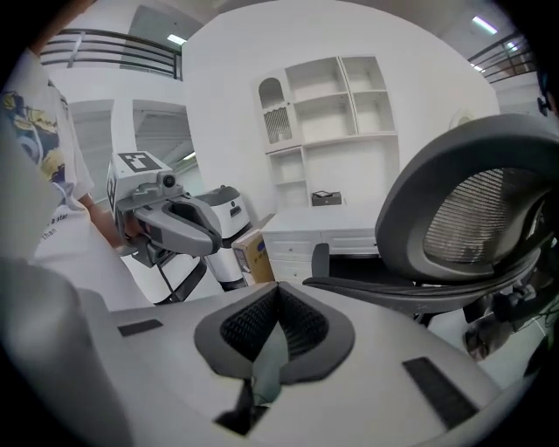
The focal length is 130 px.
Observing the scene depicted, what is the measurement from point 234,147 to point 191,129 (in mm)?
818

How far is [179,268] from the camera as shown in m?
0.621

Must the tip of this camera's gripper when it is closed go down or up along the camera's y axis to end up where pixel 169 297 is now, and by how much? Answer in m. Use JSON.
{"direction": "down", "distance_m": 0.368}

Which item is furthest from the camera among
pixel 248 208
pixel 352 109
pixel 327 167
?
pixel 248 208

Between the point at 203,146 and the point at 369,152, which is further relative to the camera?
the point at 203,146

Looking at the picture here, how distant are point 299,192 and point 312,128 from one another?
562 millimetres

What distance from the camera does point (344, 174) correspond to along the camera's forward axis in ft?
3.328

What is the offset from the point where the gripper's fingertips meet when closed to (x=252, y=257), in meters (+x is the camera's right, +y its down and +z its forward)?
(-0.198, 0.218, 0.818)

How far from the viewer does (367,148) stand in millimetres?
870

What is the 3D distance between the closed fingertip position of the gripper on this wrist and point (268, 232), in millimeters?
733

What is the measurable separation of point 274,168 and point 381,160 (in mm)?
879

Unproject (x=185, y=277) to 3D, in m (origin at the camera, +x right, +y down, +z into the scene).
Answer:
(-0.568, 0.342, 0.648)

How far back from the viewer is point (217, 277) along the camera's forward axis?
1.133 meters

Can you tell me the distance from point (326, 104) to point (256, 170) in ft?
2.762

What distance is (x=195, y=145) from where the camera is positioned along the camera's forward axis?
1402 mm

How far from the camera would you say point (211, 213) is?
6.50 inches

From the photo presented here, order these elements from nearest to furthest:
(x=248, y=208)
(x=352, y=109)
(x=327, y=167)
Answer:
1. (x=352, y=109)
2. (x=327, y=167)
3. (x=248, y=208)

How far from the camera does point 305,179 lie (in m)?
0.964

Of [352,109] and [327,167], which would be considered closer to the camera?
[352,109]

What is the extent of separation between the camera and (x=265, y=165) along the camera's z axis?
1.178m

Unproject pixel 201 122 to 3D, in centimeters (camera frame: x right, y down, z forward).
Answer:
(-96.3, -117.5, 123.6)

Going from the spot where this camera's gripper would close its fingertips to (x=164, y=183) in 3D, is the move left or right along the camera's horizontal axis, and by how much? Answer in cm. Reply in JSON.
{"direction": "left", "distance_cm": 15.0}

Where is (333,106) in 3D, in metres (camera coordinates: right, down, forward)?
(0.417, -0.912, 0.821)

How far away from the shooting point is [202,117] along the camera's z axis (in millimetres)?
1203

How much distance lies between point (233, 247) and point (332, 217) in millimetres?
712

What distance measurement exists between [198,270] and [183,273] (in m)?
0.123

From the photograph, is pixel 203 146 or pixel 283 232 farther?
pixel 203 146
